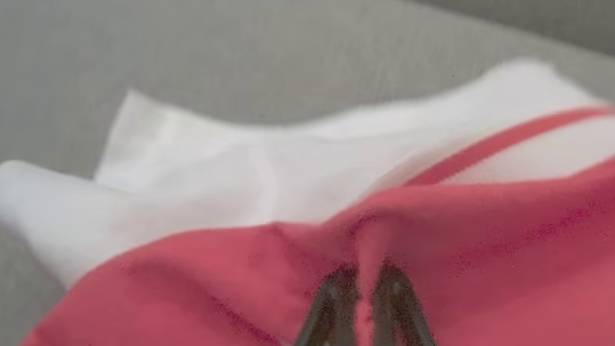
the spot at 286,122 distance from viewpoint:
19.9 cm.
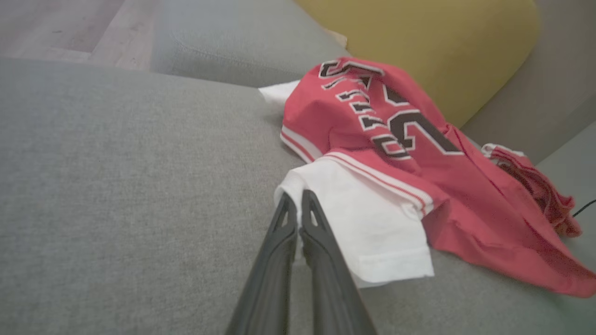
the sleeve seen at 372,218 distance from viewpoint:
14.1 cm.
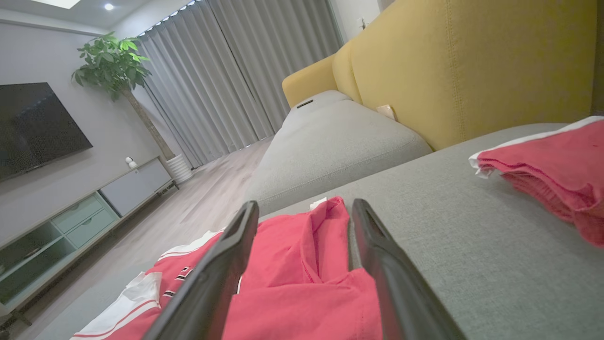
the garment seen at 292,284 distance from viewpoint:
23.1 cm.
